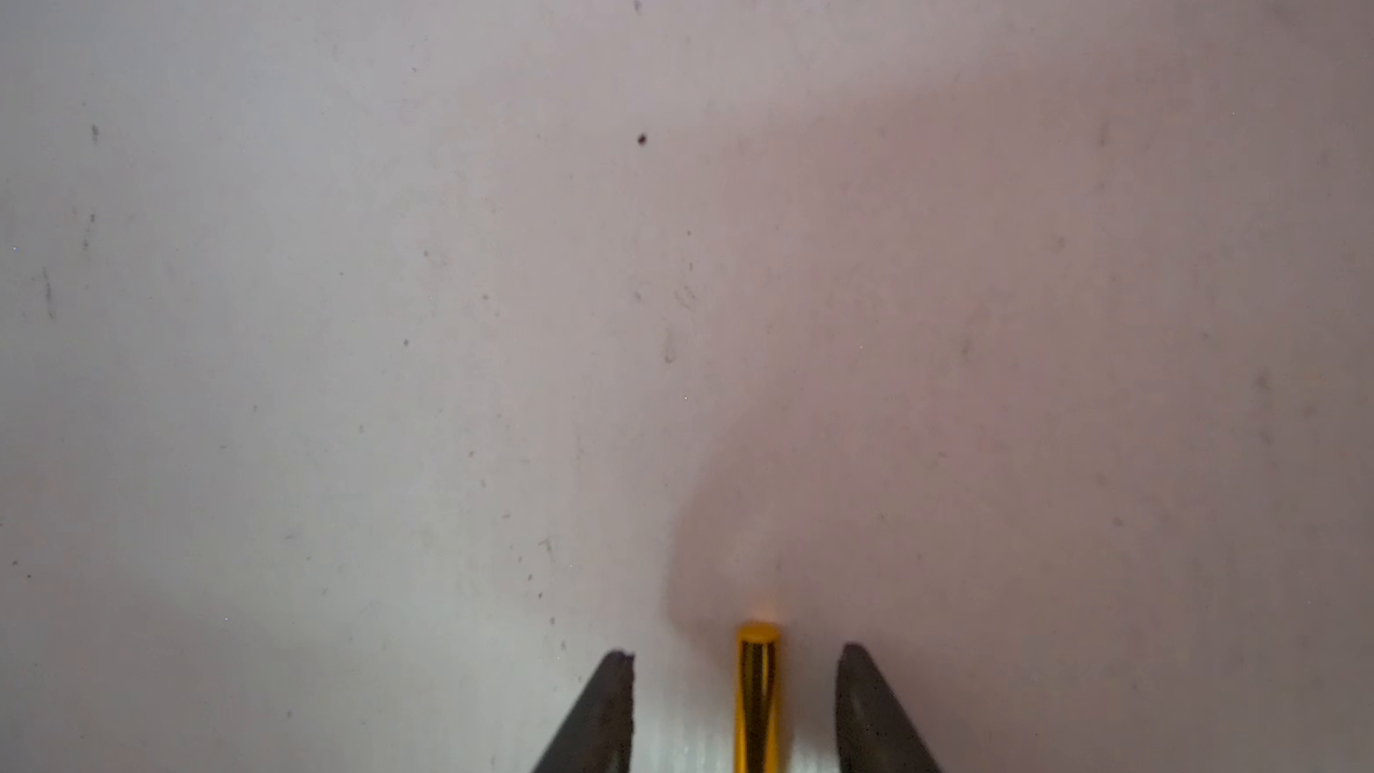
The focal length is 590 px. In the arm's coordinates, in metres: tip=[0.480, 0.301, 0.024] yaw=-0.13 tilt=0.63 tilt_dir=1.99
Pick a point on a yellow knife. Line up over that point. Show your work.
Yellow knife: at (757, 731)
Spot straight below the gripper: (759, 661)
Gap right in the image ~ -0.001 m
Gap up in the image ~ -0.011 m
Image right, in the arm's axes = (cos(yaw), sin(yaw)) = (cos(-0.13), sin(-0.13)) = (0.992, -0.130)
Image up, in the arm's axes = (-sin(yaw), cos(yaw)) = (0.130, 0.992)
Move = gap right * image right + gap up * image up = -0.001 * (0.992, -0.130) + (-0.011) * (0.130, 0.992) = (-0.002, -0.011) m
Target = tip + move = (0.480, 0.301) + (-0.002, -0.011) = (0.478, 0.290) m
Distance to move = sqrt((-0.002)**2 + (-0.011)**2) = 0.011 m
Already lined up (within 0.02 m)? 0.011 < 0.02, so yes
